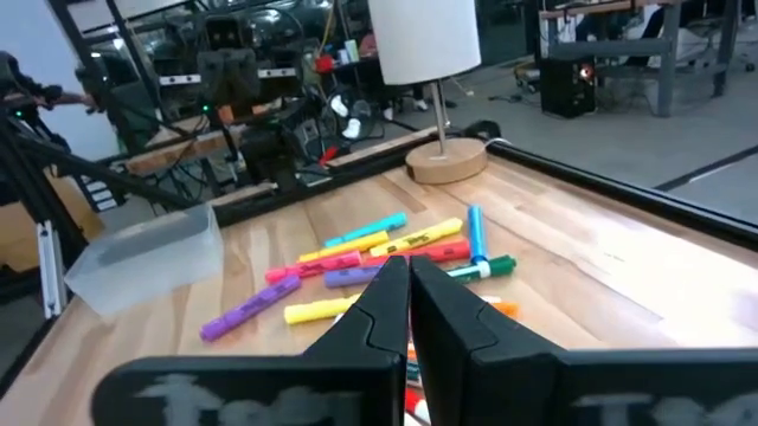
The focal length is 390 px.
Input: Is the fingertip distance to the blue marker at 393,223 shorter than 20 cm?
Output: no
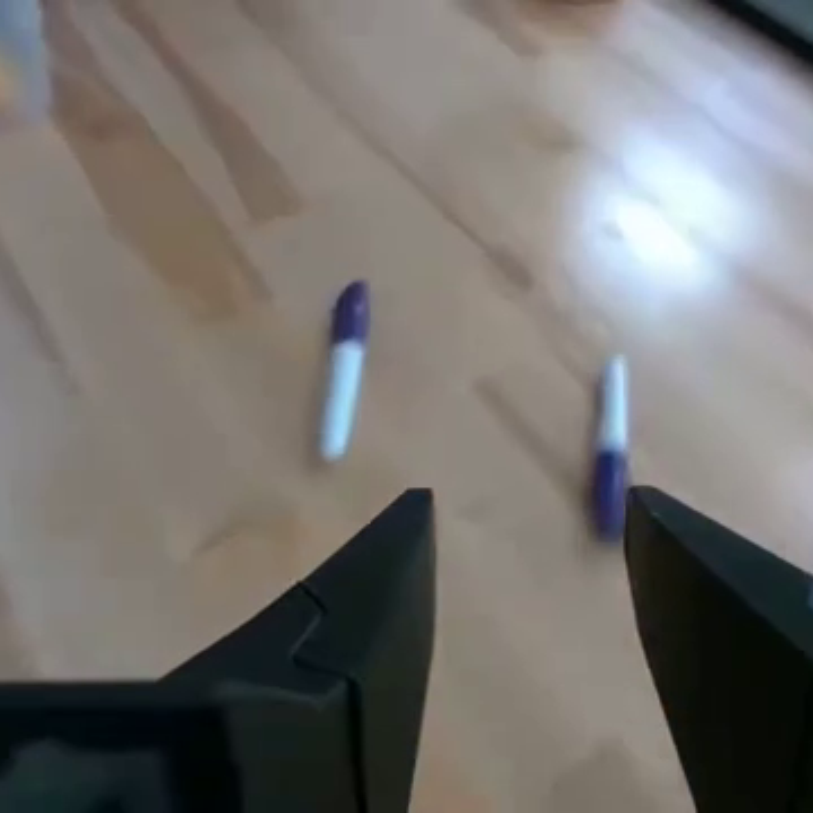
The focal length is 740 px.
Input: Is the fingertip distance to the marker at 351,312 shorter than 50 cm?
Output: yes
